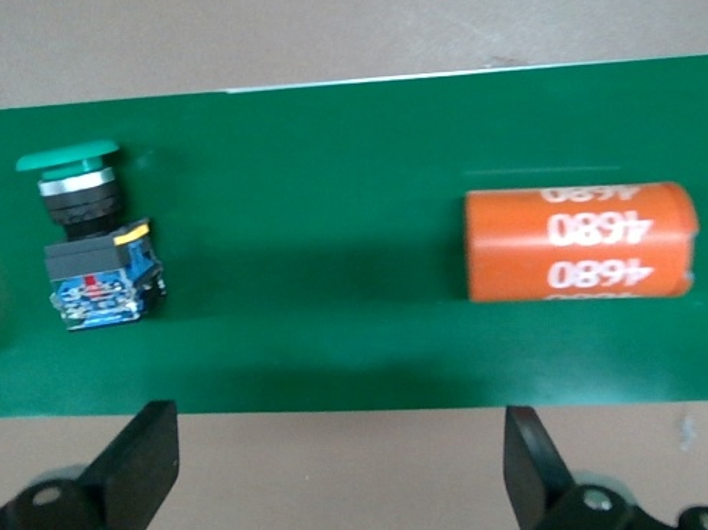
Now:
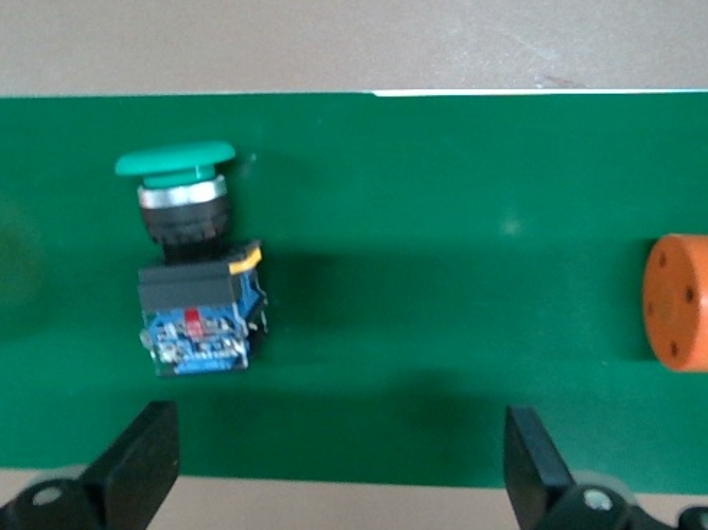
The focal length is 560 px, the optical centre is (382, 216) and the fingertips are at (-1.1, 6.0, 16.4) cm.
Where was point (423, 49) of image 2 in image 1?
[383, 40]
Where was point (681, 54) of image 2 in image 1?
[611, 29]
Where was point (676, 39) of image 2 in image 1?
[606, 16]
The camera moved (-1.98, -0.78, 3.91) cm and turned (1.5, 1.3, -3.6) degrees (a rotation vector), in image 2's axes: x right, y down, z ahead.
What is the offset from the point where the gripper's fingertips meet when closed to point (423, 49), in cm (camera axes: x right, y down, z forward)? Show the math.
Same point in image 1: (383, 40)
Lens distortion: small
Corrected for the turn = (383, 40) rotated by (-1.5, -1.3, 3.6) degrees = (381, 56)
Parallax in x = 381 - 423 = -42 px
Pixels from centre = 381 - 382 = -1 px
Depth = (focal length * move right - pixels from centre * move ahead) / parallax = (560 * (-1.98) - (-1) * 3.91) / (-42) = (-1108.8 - (-3.91)) / (-42) = -1104.89 / (-42) = 26.3 cm
Right of the camera = (x - centre x) * depth / focal length = (423 - 382) * 26.3 / 560 = 1.9 cm
Down from the camera = (y - centre y) * depth / focal length = (49 - 216) * 26.3 / 560 = -7.8 cm
Offset = (right, down, depth) - fingertips = (1.9, -7.8, 26.3) - (-1.1, 6.0, 16.4) = (3.0, -13.8, 9.9) cm
Between the fingers? no
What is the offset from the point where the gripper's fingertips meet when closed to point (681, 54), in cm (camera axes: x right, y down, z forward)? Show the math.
Same point in image 1: (611, 29)
Lens distortion: small
Corrected for the turn = (611, 29) rotated by (-1.5, -1.3, 3.6) degrees = (605, 61)
Parallax in x = 605 - 681 = -76 px
Pixels from centre = 605 - 382 = 223 px
Depth = (focal length * move right - pixels from centre * move ahead) / parallax = (560 * (-1.98) - 223 * 3.91) / (-76) = (-1108.8 - 871.93) / (-76) = -1980.73 / (-76) = 26.1 cm
Right of the camera ~ 14.1 cm
Down from the camera ~ -7.7 cm
Offset = (right, down, depth) - fingertips = (14.1, -7.7, 26.1) - (-1.1, 6.0, 16.4) = (15.2, -13.7, 9.7) cm
Between the fingers? no
